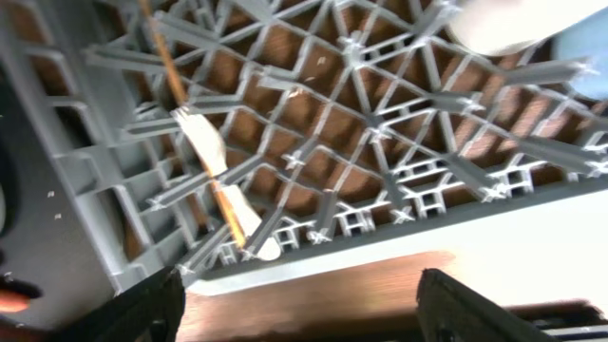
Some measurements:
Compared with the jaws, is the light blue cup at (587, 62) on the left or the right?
right
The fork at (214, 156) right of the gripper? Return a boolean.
false
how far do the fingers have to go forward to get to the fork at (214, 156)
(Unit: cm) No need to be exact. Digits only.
17
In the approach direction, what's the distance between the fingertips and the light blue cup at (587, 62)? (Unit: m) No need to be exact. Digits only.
0.09
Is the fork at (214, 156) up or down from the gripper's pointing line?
down
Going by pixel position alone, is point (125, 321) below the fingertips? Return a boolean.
true
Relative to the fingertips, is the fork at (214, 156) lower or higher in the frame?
higher
